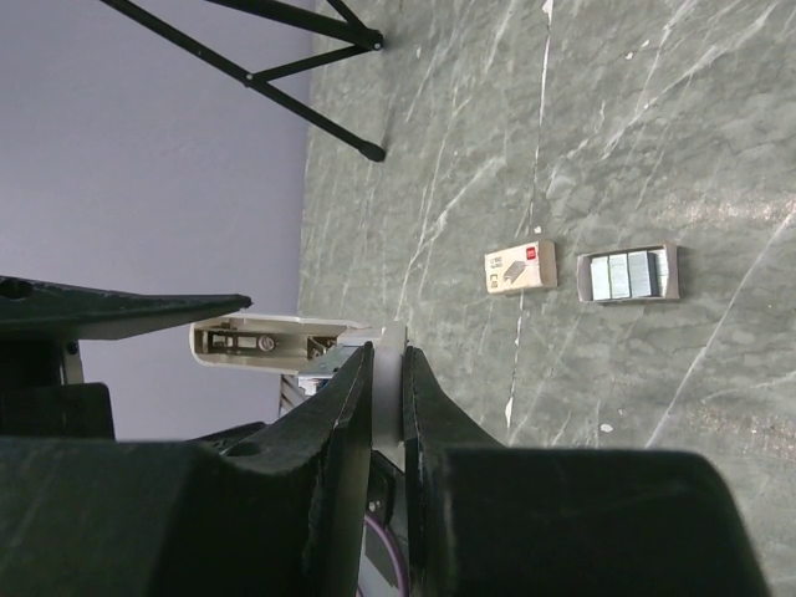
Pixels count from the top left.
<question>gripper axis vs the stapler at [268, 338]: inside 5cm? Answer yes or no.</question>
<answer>No.</answer>
